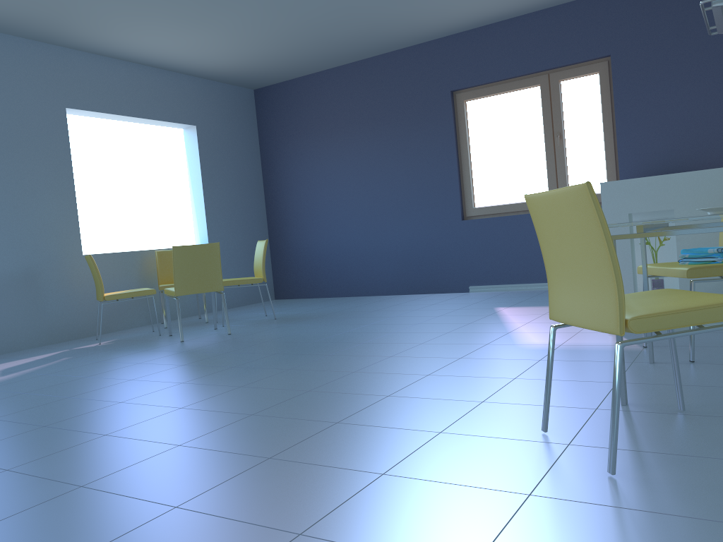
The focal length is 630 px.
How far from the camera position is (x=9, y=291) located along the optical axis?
16.0 ft

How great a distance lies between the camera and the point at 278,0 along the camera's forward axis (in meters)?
4.79

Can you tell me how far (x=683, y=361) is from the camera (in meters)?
2.54

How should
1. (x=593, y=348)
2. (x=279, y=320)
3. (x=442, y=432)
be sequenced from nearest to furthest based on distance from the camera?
(x=442, y=432) → (x=593, y=348) → (x=279, y=320)

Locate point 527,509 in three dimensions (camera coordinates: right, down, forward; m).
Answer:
(0.36, 0.52, 1.36)

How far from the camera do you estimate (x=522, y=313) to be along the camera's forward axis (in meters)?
4.36

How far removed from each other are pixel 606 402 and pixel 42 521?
1699mm

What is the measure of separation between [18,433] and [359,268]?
4.67 m

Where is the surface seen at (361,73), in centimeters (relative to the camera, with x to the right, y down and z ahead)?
(0, -208, 660)

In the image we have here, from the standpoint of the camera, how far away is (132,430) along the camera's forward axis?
2.29 metres

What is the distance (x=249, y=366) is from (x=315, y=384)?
71cm

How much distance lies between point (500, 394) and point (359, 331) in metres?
2.02

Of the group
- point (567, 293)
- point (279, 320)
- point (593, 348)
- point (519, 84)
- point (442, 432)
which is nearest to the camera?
point (567, 293)

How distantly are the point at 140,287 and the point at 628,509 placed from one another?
5303 millimetres

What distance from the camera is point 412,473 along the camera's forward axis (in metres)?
1.62

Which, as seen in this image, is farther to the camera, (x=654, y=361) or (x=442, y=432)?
(x=654, y=361)

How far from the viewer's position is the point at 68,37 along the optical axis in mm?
5158

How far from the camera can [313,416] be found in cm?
225

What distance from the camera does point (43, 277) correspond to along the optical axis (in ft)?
16.8

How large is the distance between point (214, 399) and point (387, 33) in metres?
4.27

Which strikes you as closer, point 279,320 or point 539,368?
point 539,368

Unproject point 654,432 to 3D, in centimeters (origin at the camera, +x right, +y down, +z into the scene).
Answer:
(82, 45, 175)

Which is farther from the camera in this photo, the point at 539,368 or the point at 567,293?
the point at 539,368
